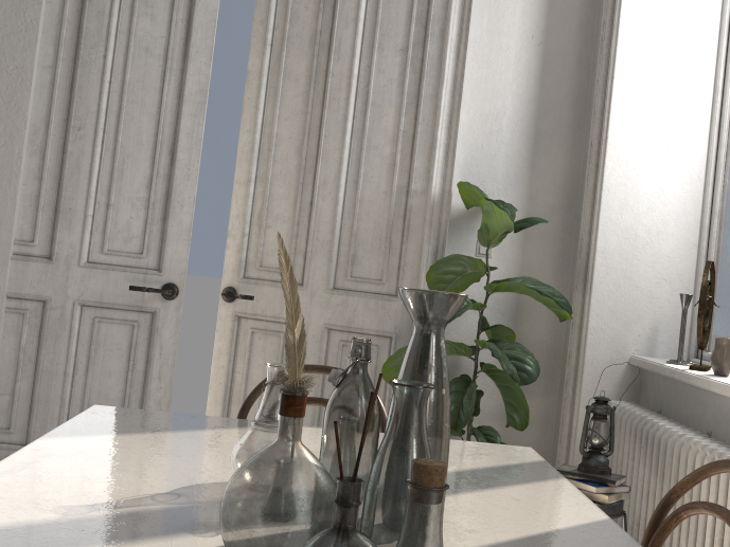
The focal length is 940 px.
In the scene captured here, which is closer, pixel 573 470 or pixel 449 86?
pixel 573 470

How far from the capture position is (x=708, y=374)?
3.42 meters

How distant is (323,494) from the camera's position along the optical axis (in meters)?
1.21

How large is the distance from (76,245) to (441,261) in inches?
65.6

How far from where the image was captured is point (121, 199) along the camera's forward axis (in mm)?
4384

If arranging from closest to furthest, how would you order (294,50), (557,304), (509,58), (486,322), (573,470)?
(573,470), (557,304), (486,322), (509,58), (294,50)

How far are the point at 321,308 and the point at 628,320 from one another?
146 cm

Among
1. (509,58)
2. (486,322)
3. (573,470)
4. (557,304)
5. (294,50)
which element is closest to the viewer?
(573,470)

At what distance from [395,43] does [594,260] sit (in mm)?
1436

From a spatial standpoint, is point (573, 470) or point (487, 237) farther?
point (487, 237)

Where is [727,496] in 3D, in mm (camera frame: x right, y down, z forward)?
(1080, 666, 2783)

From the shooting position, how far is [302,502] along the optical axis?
1192 millimetres

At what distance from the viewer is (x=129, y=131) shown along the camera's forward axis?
439 centimetres

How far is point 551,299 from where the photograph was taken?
3.93 metres

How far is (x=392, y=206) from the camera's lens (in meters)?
4.48

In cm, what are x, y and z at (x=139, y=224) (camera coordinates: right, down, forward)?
(-104, -23, 439)

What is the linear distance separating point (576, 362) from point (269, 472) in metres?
3.12

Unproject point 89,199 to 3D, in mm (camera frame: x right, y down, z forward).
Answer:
(-1260, -341, 4356)

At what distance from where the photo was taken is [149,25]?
4.39 m

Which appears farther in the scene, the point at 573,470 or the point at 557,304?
the point at 557,304

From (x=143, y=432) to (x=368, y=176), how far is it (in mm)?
2641

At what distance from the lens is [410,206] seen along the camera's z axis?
14.6ft

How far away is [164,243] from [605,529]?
3099 mm
